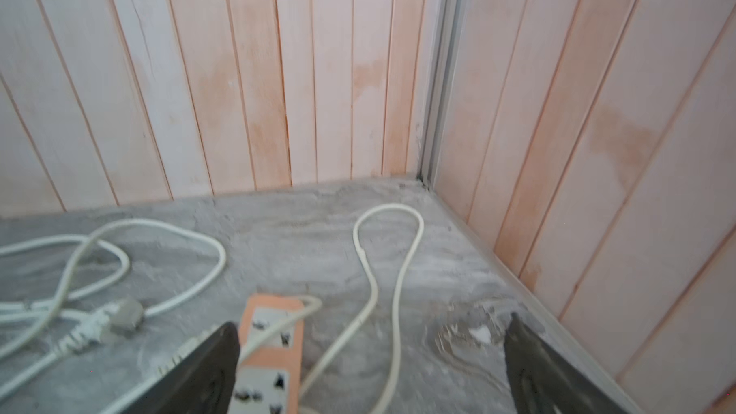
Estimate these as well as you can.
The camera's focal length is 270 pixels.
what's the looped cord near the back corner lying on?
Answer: the grey surface
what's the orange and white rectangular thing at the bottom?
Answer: a power strip
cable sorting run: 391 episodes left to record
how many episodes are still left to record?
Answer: There are 391 episodes left to record.
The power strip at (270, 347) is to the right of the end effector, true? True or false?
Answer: false
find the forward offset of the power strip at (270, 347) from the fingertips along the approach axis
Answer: 6.4 cm
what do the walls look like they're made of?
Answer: They look like wooden planks with a pale, whitewashed finish.
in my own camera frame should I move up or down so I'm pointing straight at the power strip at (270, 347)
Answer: down
